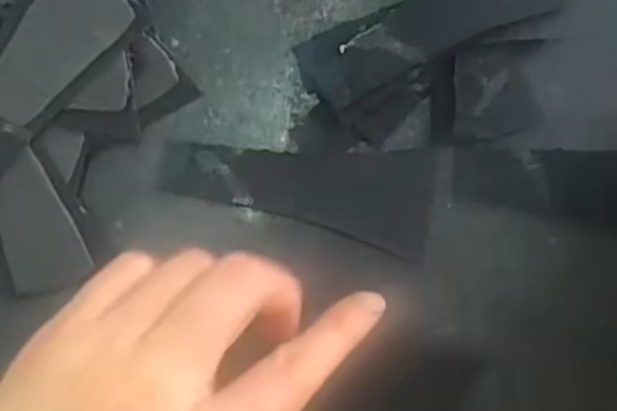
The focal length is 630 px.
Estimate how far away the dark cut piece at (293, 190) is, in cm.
23.6
